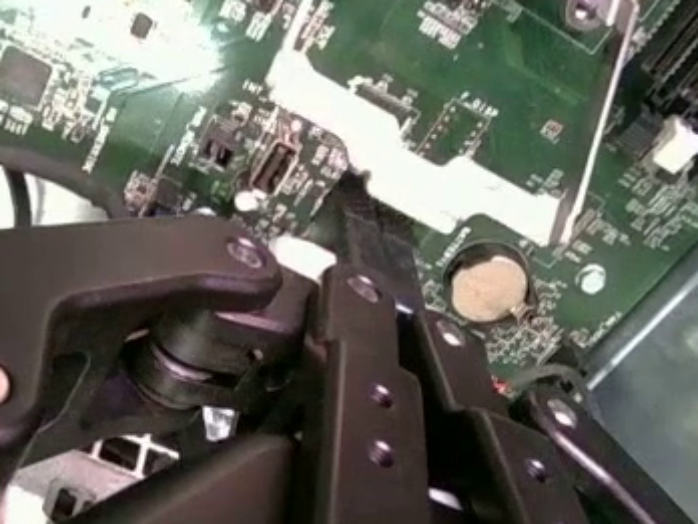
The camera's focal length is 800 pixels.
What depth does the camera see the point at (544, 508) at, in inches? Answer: 3 in
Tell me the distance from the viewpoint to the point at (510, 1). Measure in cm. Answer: 17 cm
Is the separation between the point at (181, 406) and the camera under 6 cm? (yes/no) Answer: no
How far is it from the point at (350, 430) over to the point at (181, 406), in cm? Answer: 3 cm
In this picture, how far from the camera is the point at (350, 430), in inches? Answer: 3 in
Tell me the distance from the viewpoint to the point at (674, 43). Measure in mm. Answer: 177 mm
